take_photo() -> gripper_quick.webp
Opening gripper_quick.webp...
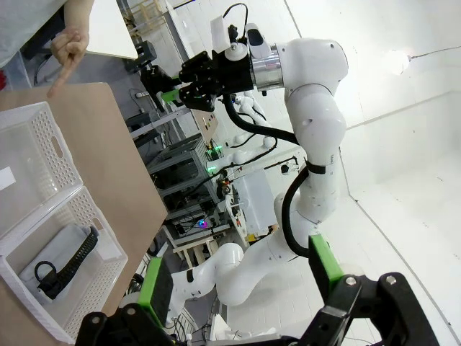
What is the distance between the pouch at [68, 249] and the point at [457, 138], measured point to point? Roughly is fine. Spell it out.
Six hundred seven centimetres

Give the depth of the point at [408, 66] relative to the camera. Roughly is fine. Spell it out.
Three hundred forty-five centimetres

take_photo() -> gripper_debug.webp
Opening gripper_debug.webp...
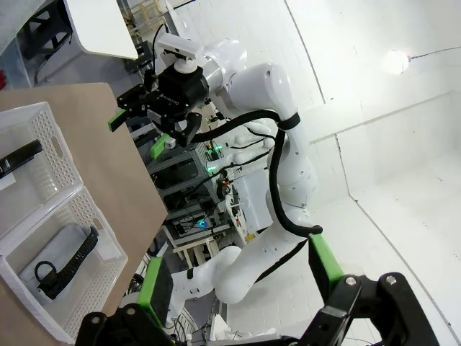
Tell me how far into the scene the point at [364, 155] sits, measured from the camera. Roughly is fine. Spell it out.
Four hundred twenty-one centimetres

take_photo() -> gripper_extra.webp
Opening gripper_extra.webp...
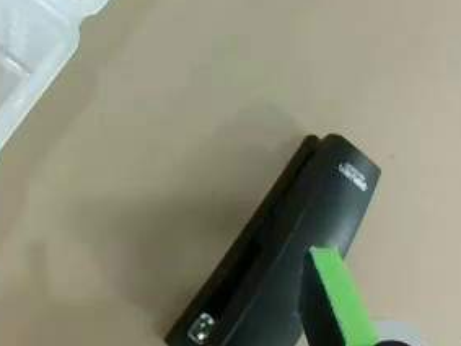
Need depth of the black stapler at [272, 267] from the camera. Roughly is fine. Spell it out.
Twenty-three centimetres

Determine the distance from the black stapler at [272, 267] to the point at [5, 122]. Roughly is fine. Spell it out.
Twelve centimetres

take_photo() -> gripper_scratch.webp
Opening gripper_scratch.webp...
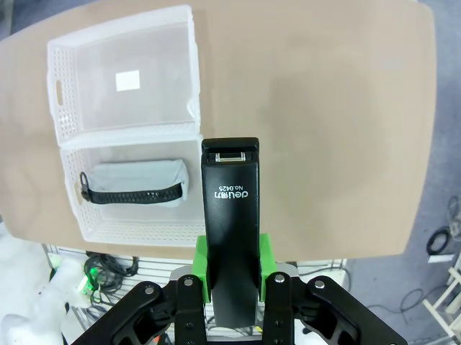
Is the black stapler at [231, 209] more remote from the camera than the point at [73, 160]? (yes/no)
No

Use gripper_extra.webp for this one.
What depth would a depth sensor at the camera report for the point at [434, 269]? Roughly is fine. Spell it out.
Thirty-one centimetres

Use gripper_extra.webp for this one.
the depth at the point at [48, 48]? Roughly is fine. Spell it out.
Twenty centimetres

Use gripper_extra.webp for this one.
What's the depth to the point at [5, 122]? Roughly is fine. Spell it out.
Eighteen centimetres

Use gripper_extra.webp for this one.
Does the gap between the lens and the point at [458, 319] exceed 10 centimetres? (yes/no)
Yes

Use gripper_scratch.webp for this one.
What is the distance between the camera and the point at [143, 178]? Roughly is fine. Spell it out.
Forty-nine centimetres

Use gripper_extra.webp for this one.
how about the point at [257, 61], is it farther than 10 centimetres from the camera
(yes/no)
Yes

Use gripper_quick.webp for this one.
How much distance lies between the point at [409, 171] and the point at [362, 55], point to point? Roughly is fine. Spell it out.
Two hundred thirty-seven centimetres

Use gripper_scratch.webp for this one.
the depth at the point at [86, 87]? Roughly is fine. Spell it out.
Forty-six centimetres

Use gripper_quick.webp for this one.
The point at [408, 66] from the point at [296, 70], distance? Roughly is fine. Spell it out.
Four hundred fifty-three centimetres

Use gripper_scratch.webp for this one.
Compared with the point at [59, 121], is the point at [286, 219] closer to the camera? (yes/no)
No

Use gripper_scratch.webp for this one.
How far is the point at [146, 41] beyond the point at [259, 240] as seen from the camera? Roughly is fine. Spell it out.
Thirty centimetres

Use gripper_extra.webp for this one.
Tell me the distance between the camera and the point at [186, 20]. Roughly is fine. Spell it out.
Twenty-seven centimetres

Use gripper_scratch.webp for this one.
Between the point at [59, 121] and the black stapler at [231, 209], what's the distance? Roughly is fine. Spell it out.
Forty-six centimetres

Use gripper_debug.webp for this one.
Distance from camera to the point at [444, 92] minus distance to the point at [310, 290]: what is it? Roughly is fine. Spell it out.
Fifty centimetres

